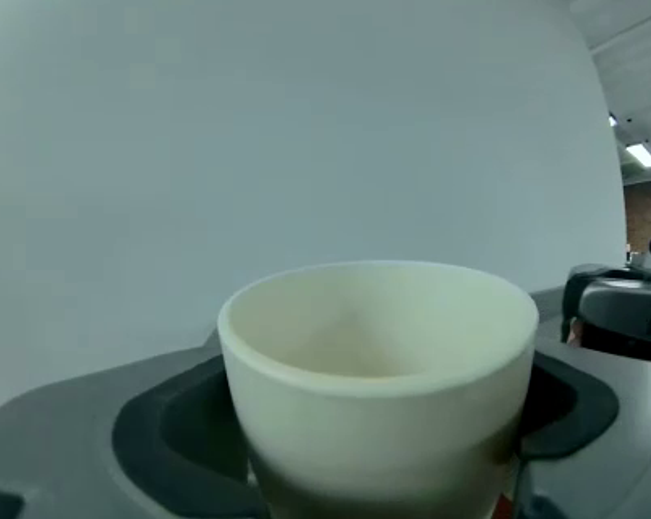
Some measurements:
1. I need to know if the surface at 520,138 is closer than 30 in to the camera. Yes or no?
yes
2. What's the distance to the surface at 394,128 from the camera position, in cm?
28.7 cm
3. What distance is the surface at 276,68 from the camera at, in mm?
254 mm
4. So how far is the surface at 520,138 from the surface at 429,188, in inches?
9.6 in
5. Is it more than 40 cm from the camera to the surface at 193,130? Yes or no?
no
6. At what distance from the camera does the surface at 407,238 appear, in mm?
304 mm
